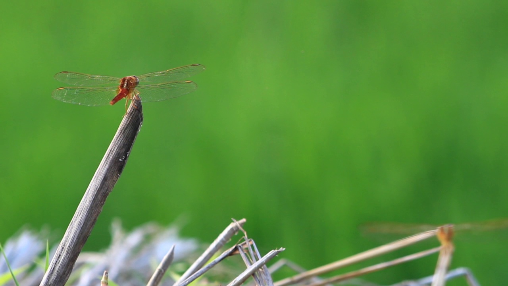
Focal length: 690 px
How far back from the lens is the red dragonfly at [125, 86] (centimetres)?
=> Around 26.4 cm.
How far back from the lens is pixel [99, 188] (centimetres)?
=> Around 18.9 cm.
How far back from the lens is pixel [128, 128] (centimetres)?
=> Around 19.4 cm.
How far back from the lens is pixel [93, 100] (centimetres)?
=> Around 28.4 cm.
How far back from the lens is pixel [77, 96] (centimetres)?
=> Around 28.2 cm.
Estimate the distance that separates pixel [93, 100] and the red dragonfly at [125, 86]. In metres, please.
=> Around 0.026 m.
